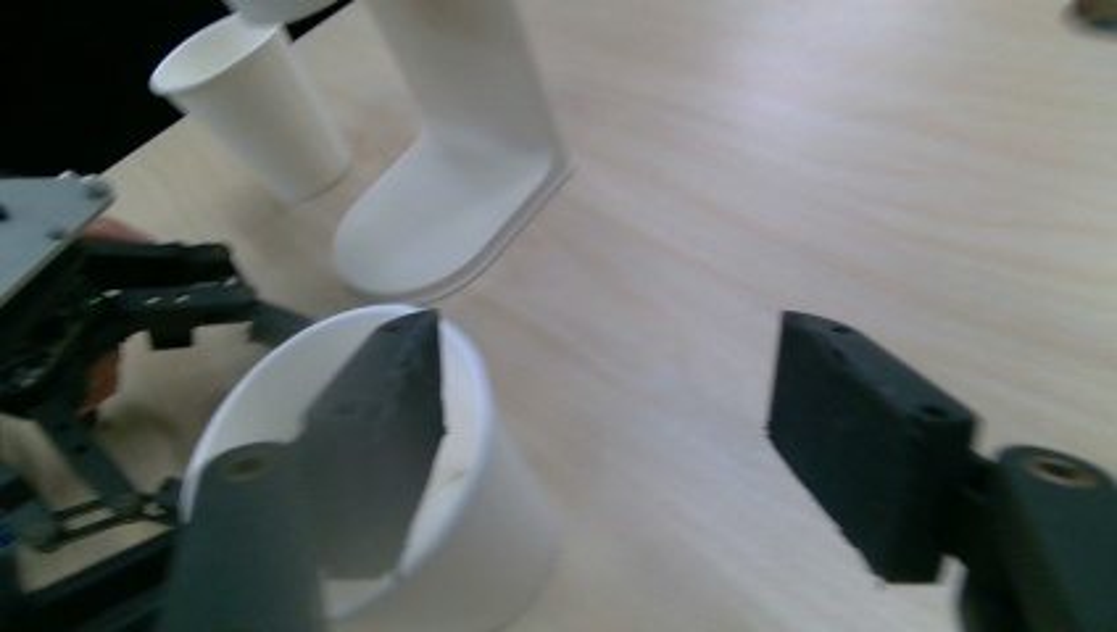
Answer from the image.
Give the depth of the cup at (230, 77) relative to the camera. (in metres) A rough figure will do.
0.29

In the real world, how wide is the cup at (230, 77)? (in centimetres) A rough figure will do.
6

